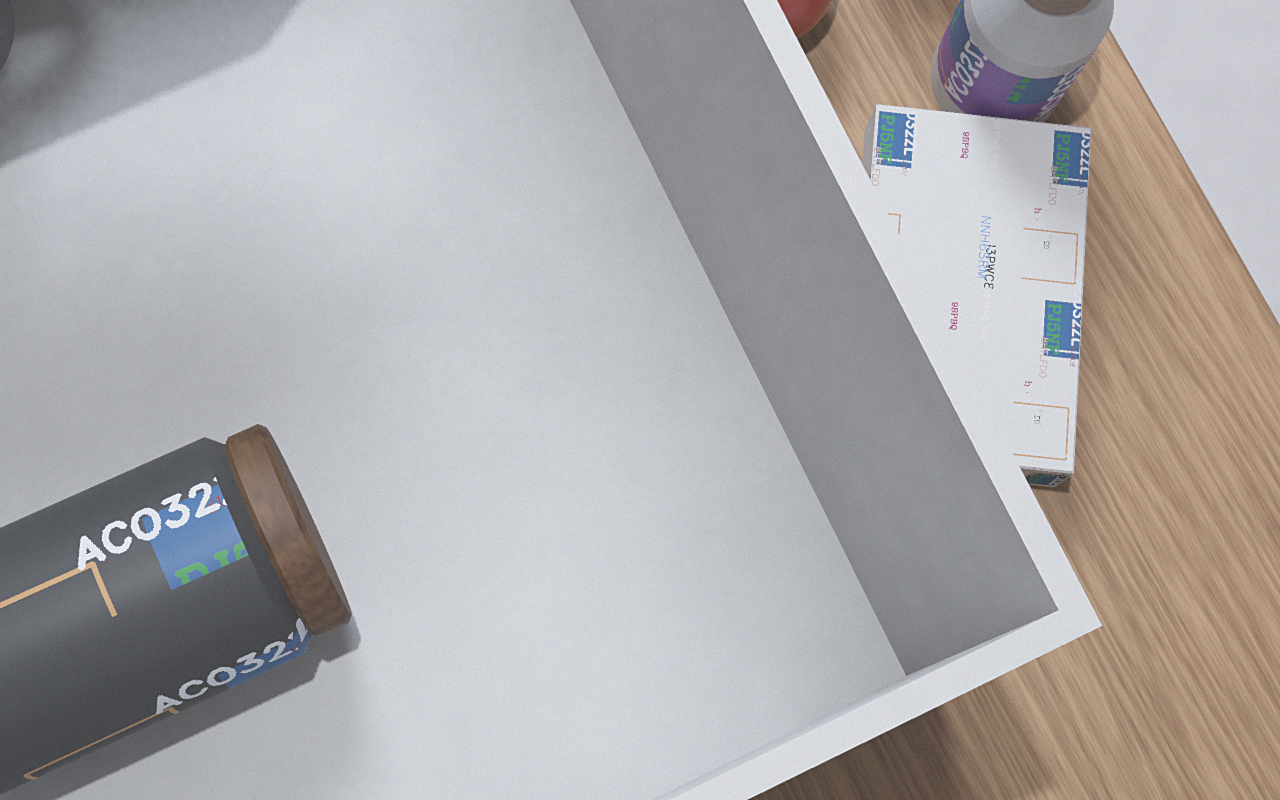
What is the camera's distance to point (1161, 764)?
70.7cm

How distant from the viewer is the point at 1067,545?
2.372 feet

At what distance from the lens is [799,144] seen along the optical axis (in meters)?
0.536

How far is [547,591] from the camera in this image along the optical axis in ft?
2.321

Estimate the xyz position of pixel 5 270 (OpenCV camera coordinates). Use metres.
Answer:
(-0.236, -0.048, 0.724)

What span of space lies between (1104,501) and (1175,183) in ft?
0.426

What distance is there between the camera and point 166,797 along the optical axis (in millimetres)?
686

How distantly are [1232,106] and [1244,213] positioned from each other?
8.7 cm

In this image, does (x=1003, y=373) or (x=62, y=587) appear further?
(x=1003, y=373)

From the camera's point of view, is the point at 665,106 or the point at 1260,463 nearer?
the point at 665,106

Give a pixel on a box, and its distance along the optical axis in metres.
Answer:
[997, 258], 0.715 metres

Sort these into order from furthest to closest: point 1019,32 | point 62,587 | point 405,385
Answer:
1. point 405,385
2. point 1019,32
3. point 62,587

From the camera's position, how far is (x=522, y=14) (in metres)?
0.755

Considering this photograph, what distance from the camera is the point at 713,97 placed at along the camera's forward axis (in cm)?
60.6

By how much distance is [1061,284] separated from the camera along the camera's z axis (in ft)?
2.342

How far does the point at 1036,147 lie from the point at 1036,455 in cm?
11.7

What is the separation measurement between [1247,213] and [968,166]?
2.792ft

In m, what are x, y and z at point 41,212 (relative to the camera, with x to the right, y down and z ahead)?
(-0.224, -0.070, 0.729)
